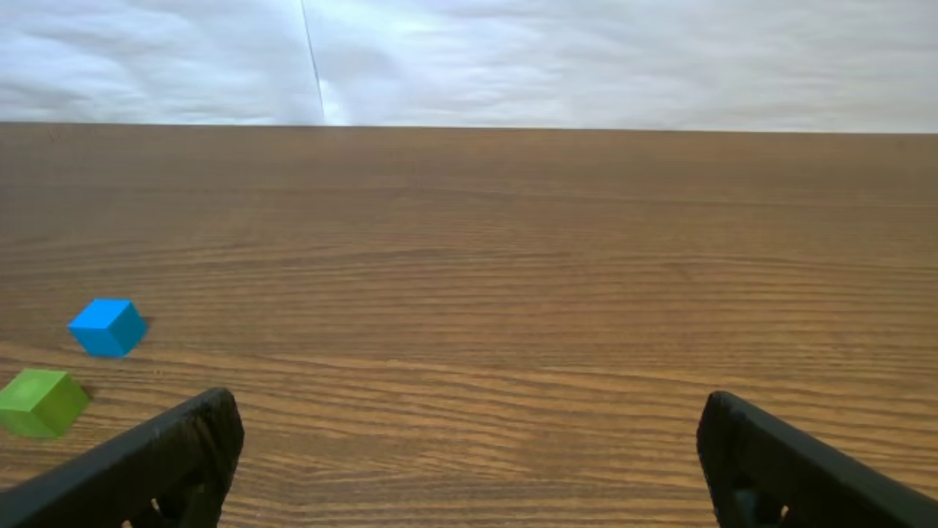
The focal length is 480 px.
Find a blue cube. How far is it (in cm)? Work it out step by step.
Pixel: (109, 324)
Opposite edges: (86, 350), (132, 305)
Apparent span = √((132 - 86)² + (350 - 305)²) = 64 px
Real span ≈ 4.0 cm
Distance from the camera = focal length × real span / apparent span = 480 × 4.0 / 64 = 30.0 cm
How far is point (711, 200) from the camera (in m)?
0.455
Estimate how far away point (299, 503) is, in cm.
23.0
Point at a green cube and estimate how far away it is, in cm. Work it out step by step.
Pixel: (44, 401)
Opposite edges: (43, 370), (43, 436)
Apparent span = 436 - 370 = 66 px
Real span ≈ 3.5 cm
Distance from the camera = focal length × real span / apparent span = 480 × 3.5 / 66 = 25.5 cm
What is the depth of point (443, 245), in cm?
40.4
